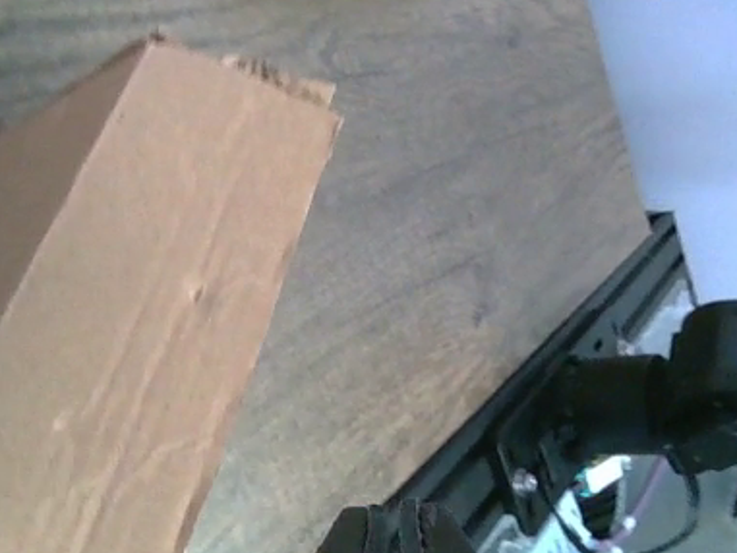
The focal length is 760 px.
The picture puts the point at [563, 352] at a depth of 511 millimeters.
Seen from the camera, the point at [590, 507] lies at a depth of 509 millimeters.
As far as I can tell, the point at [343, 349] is 357 millimeters from the camera.
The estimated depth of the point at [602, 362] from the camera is 480 millimeters.
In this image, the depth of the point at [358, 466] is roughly 352 millimeters.
